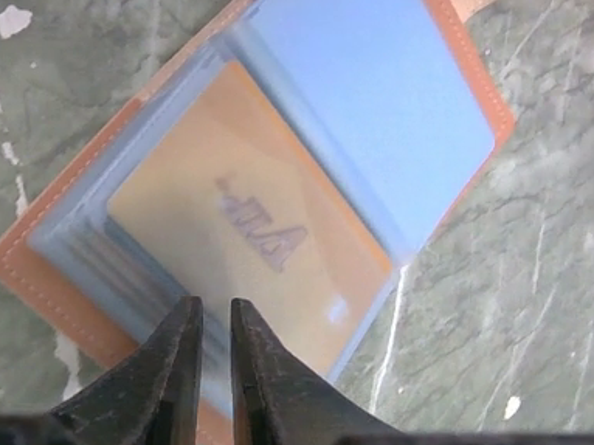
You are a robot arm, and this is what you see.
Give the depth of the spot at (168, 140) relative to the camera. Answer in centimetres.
About 14.6 centimeters.
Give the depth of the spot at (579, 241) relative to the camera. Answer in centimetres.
About 28.2 centimeters.
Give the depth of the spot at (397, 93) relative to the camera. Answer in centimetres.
About 19.4 centimeters.
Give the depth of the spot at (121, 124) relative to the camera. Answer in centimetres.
About 15.5 centimeters.
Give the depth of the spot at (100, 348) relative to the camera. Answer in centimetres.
About 15.4 centimeters.
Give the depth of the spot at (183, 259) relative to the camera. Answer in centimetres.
About 14.9 centimeters.
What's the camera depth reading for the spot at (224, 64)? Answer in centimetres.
About 15.6 centimeters.
